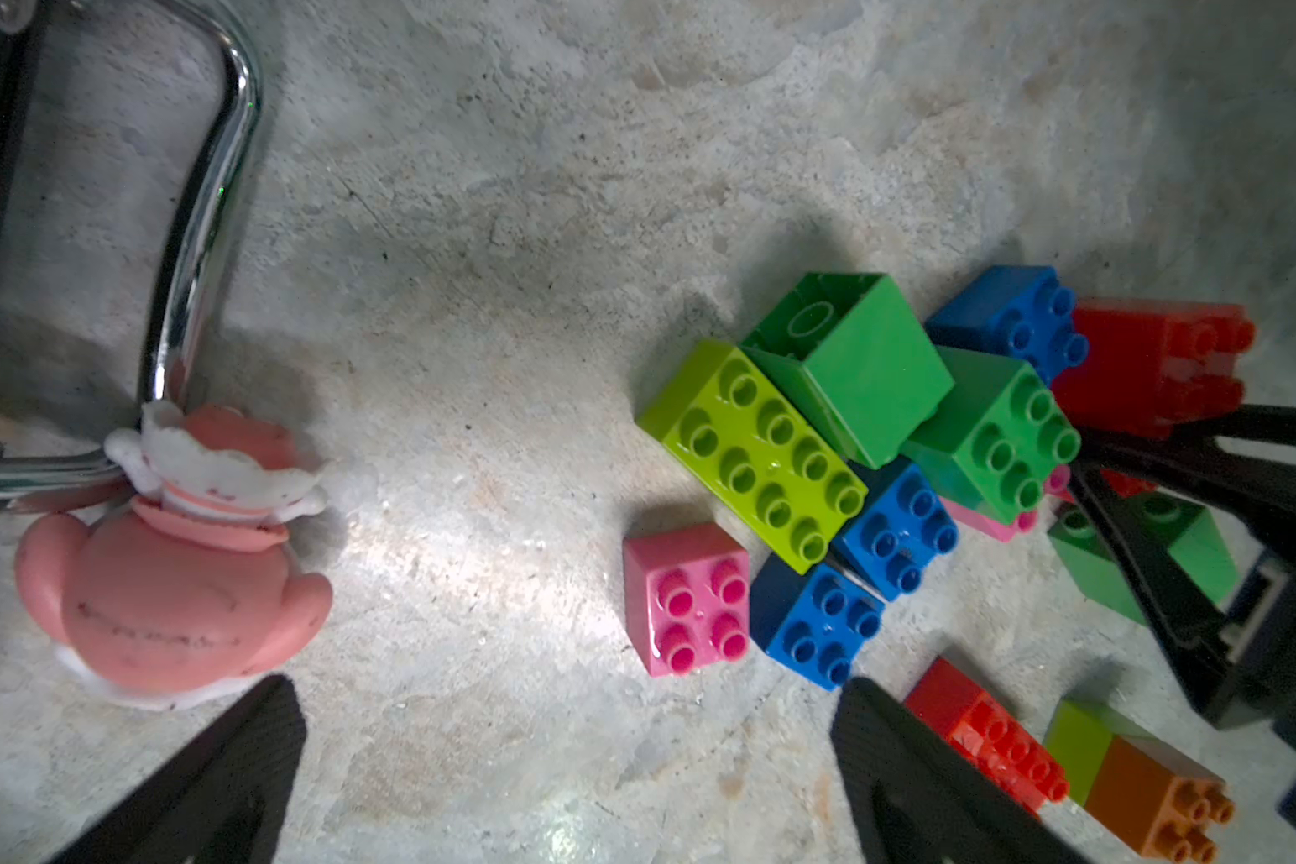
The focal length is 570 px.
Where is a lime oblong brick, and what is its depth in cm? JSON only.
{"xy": [719, 417], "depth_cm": 14.9}
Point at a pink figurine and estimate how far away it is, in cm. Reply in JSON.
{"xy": [170, 599], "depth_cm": 10.9}
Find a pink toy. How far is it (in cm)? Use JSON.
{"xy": [686, 571], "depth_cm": 15.6}
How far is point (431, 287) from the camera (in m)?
0.144
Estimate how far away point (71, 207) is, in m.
0.123
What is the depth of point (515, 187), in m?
0.145
